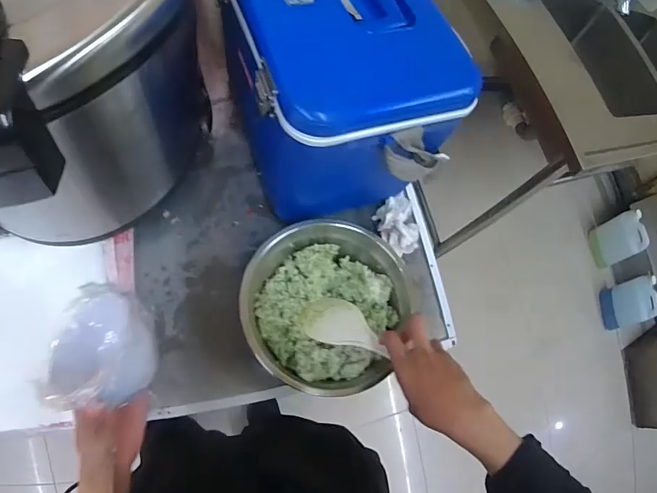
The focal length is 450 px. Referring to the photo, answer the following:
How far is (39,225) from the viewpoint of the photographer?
19.96 inches

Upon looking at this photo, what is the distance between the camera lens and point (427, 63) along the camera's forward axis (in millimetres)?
421

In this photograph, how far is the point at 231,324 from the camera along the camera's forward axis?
55.9 centimetres

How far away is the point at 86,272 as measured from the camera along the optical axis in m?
0.52

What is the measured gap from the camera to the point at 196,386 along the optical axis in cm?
52.4

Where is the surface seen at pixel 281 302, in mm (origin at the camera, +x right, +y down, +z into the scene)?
(-58, 70, 557)

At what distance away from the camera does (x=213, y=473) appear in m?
1.01

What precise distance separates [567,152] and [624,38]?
0.70 metres

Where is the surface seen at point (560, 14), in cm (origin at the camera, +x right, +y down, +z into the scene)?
(99.5, -87.2, 144.4)

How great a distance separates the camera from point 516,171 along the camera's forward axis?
1812mm

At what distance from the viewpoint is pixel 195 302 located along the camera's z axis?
0.55 metres

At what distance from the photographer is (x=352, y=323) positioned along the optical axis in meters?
0.54

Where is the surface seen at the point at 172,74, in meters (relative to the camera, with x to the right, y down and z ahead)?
(-0.157, -0.180, 0.417)
